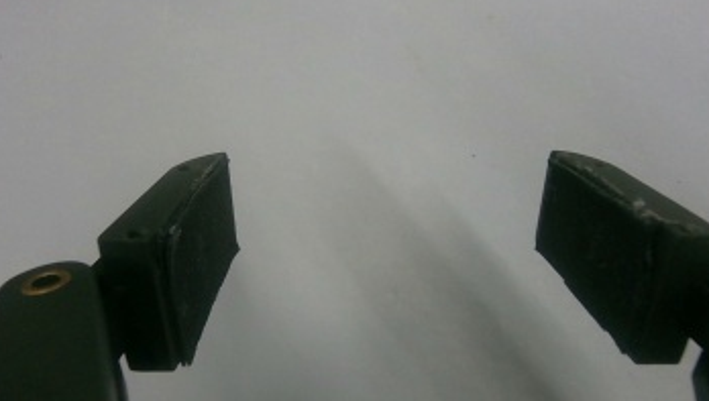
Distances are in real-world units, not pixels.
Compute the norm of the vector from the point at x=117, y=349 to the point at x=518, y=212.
11.1 centimeters
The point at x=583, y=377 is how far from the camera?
11.4 centimeters
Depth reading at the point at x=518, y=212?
13.5 centimeters
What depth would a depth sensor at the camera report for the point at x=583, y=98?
14.8 centimeters
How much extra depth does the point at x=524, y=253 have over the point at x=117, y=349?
6.3 centimeters
